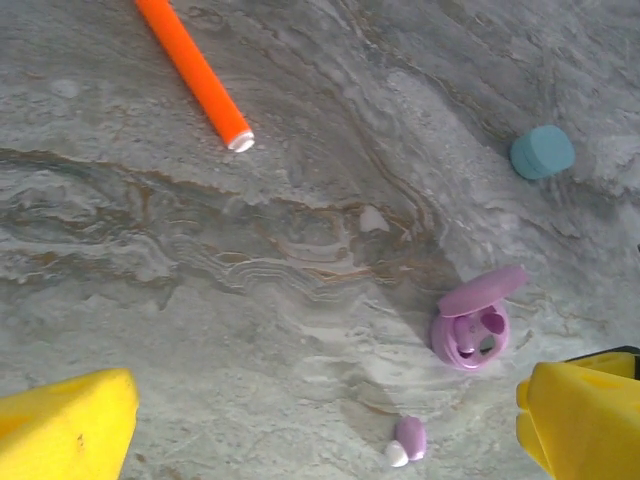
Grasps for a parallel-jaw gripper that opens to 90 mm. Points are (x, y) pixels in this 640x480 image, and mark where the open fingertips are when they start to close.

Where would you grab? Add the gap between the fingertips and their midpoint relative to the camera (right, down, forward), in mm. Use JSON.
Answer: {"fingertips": [[442, 250], [496, 362]], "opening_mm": 75, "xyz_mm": [88, 40, 240]}

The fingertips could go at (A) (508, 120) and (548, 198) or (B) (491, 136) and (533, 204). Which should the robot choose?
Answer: A

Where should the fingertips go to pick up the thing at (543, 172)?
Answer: [[516, 125], [550, 188]]

